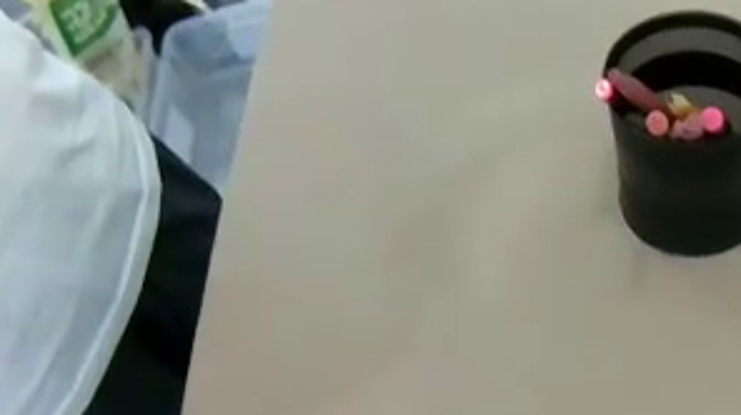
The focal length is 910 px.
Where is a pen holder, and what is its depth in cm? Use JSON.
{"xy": [694, 196], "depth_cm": 42.1}
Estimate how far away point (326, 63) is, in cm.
59.3
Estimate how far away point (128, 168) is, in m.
0.68
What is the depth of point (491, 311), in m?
0.48
